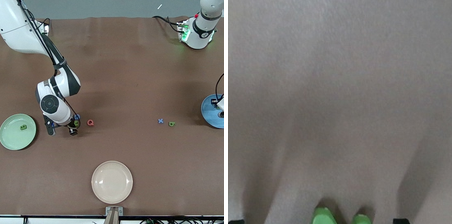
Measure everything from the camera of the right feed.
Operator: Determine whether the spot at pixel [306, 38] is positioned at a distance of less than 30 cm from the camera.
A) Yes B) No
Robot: A)
